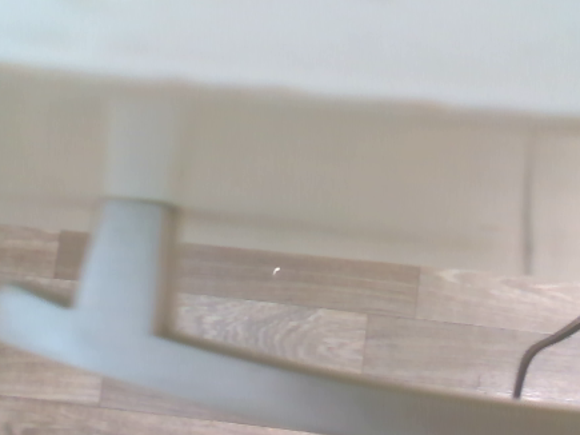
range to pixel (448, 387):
857 millimeters
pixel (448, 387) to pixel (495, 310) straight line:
96 millimeters
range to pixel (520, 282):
863 millimeters
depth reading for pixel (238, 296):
881 millimeters
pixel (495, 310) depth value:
862 millimeters
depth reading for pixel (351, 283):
875 millimeters
